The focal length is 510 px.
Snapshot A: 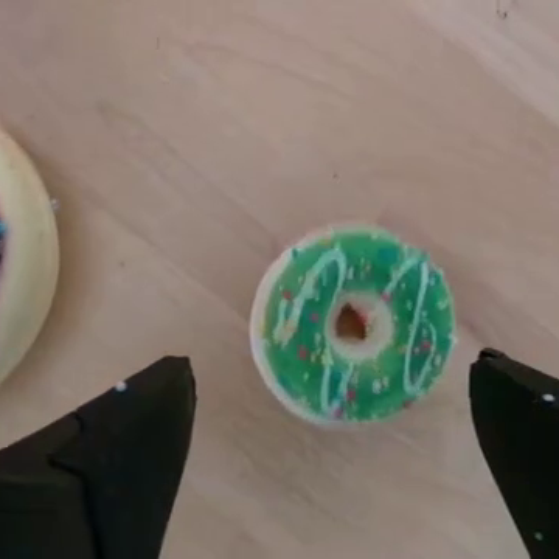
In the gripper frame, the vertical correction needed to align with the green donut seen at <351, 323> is 0.4 centimetres up.
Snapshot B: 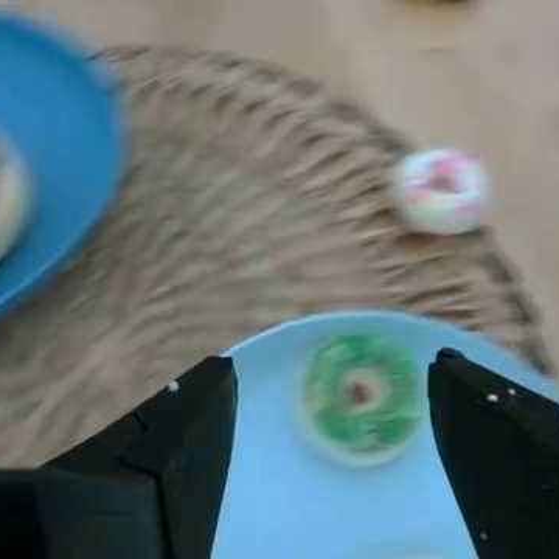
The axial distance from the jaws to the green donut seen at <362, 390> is 6.5 centimetres.
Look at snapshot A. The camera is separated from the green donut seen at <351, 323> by 12.1 centimetres.
